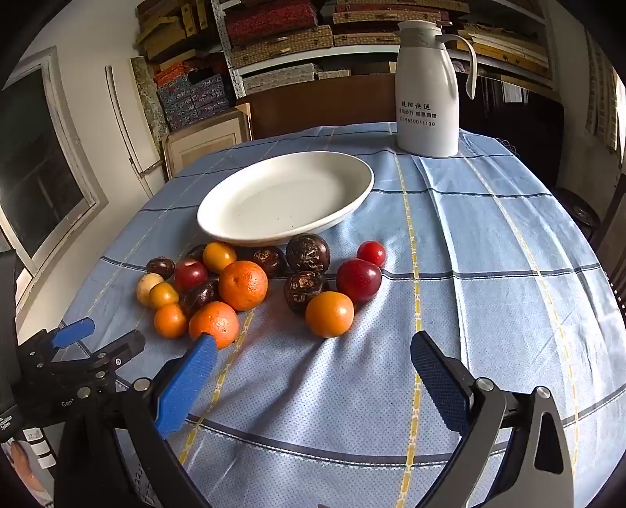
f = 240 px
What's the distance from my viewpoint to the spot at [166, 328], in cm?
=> about 19.5 centimetres
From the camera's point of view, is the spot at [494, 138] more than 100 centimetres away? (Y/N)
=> N
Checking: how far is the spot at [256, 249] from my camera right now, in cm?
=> about 26.7 centimetres
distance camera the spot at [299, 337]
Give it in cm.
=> about 19.7 centimetres
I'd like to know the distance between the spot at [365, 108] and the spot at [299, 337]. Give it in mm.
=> about 1215 millimetres
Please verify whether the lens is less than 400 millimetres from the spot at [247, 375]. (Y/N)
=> Y
